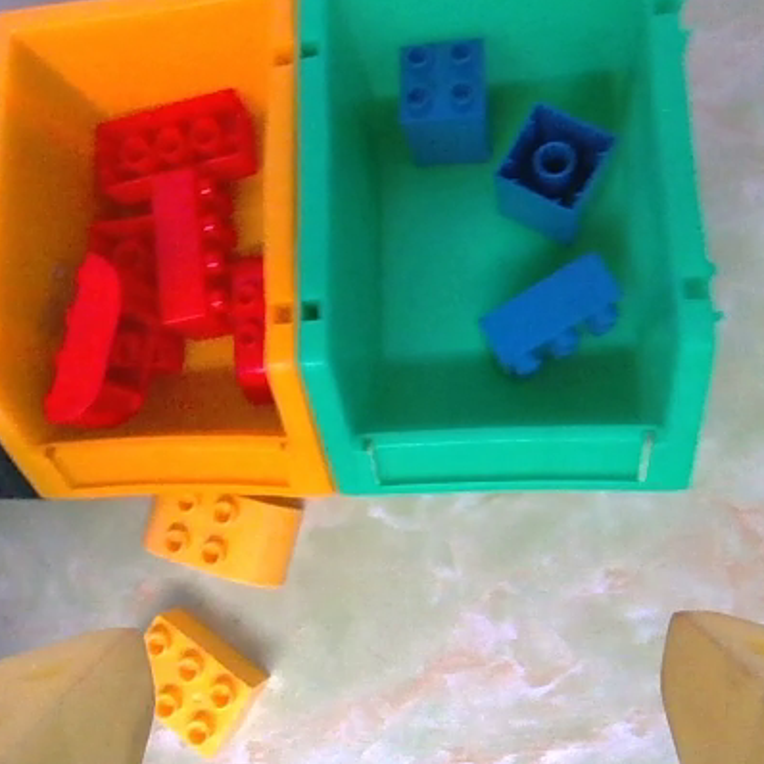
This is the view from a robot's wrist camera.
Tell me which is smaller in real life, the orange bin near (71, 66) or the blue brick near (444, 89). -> blue brick
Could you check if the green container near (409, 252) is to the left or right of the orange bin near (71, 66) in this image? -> right
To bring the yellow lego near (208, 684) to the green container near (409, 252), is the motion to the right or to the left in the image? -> right
